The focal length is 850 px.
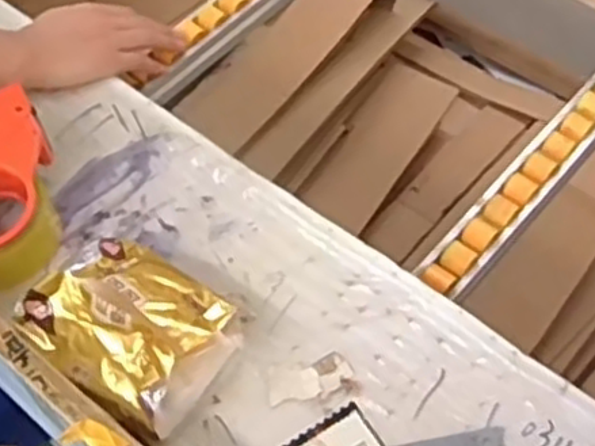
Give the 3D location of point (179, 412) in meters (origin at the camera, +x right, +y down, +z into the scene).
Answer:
(-0.082, 0.132, 0.593)

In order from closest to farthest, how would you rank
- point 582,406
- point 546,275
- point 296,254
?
point 582,406 → point 296,254 → point 546,275

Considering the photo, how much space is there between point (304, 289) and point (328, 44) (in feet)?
3.129

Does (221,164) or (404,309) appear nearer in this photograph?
(404,309)

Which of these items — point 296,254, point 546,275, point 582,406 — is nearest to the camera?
point 582,406

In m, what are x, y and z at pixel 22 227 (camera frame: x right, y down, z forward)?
(-0.213, 0.003, 0.665)

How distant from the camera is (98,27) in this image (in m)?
0.799

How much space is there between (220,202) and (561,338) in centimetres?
66.7

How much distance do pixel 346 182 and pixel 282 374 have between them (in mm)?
824

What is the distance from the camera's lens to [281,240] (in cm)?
68.2

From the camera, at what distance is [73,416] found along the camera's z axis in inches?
21.39

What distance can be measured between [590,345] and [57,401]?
874mm

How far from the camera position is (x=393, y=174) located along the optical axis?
4.797 ft

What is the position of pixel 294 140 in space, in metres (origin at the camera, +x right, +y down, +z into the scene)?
(-0.004, -0.136, 1.397)

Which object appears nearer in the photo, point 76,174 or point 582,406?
point 582,406

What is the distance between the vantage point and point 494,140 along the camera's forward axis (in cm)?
152.4

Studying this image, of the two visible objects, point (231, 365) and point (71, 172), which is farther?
point (71, 172)

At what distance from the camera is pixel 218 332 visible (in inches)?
23.99

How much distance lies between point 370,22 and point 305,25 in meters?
0.117

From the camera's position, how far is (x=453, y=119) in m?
1.526

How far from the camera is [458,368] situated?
23.99 inches

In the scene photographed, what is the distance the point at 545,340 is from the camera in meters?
1.156

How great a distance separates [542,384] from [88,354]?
1.061ft
